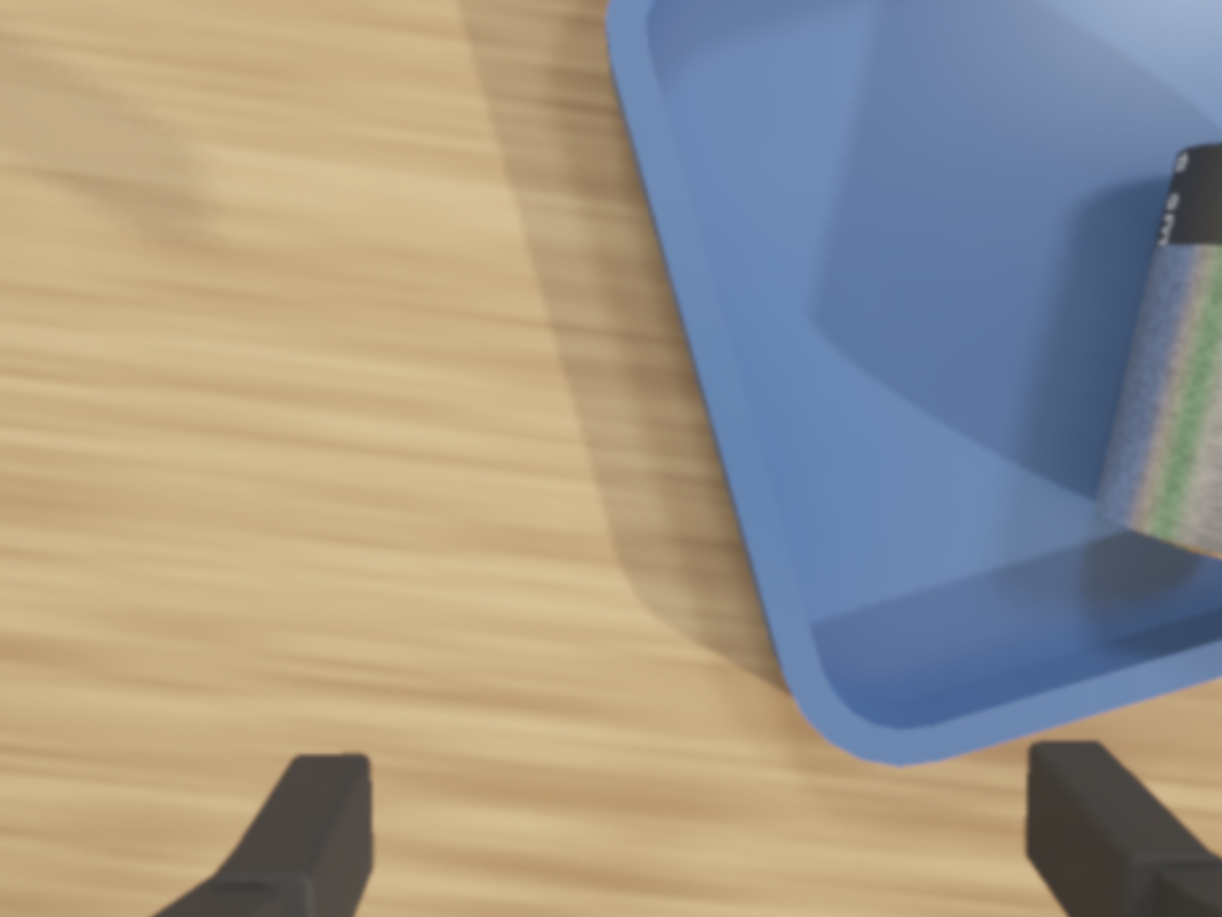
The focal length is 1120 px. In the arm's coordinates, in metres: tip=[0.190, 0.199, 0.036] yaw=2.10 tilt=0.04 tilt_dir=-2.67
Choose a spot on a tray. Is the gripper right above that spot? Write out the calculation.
Tray: at (1000, 219)
Where the gripper would land: (671, 636)
Gap right in the image ~ 0.056 m
Gap up in the image ~ 0.072 m
Image right, in the arm's axes = (cos(yaw), sin(yaw)) = (cos(2.10), sin(2.10)) = (-0.505, 0.863)
Image up, in the arm's axes = (-sin(yaw), cos(yaw)) = (-0.863, -0.505)
Move = gap right * image right + gap up * image up = 0.056 * (-0.505, 0.863) + 0.072 * (-0.863, -0.505) = (-0.090, 0.012) m
Target = tip + move = (0.190, 0.199) + (-0.090, 0.012) = (0.100, 0.211) m
Distance to move = sqrt((-0.090)**2 + 0.012**2) = 0.091 m
Lined up (within 0.02 m)? 0.091 >= 0.02, so no
